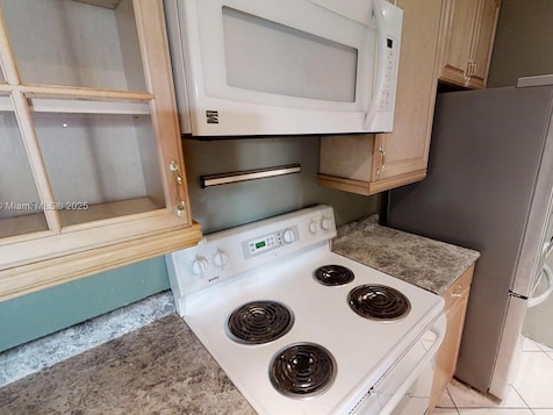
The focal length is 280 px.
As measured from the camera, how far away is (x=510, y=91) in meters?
1.06

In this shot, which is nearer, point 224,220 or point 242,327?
point 242,327

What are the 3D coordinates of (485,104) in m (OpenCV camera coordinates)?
(0.95, -0.47, 1.15)

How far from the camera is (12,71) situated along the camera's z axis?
18.9 inches

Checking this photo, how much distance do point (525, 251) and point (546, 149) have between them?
447 mm

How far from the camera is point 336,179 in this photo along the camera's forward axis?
121 centimetres

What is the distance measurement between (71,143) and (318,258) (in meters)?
0.97

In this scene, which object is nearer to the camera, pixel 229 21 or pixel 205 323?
pixel 229 21

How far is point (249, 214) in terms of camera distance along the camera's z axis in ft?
3.71

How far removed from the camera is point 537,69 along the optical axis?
1.48 meters

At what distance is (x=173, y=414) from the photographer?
25.2 inches

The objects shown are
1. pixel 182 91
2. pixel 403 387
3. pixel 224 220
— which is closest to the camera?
pixel 182 91

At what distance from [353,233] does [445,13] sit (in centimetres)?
109

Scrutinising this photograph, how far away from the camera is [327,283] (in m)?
1.10

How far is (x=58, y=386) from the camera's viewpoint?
745 mm

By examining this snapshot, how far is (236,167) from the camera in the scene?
3.42ft

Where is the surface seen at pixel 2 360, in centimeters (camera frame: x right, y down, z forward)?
(-65, 37, 77)

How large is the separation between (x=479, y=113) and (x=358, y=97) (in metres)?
0.76

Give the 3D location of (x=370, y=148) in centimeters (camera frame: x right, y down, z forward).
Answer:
(37, -23, 105)

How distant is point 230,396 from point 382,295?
24.0 inches

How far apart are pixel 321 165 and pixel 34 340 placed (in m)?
1.10

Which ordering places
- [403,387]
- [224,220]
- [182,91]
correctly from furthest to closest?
[224,220]
[403,387]
[182,91]

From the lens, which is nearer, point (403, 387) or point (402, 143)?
point (403, 387)
